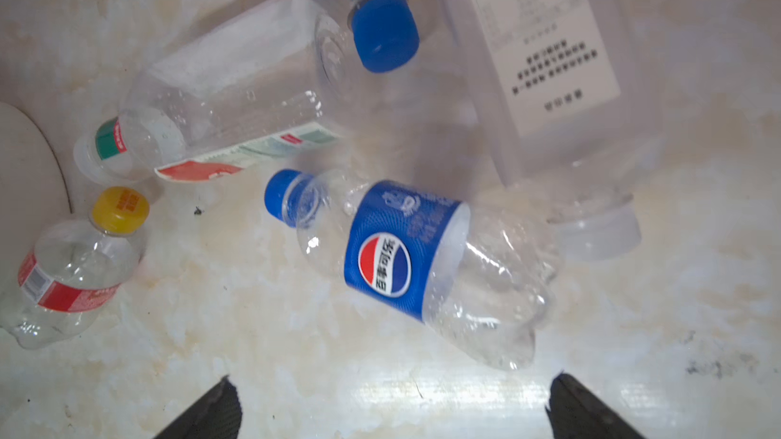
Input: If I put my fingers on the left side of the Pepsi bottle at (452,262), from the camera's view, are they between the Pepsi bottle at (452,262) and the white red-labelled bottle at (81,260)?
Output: Yes.
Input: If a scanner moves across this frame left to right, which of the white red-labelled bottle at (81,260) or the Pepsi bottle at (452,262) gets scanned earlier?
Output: The white red-labelled bottle.
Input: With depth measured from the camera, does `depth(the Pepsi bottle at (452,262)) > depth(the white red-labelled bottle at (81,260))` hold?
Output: No.
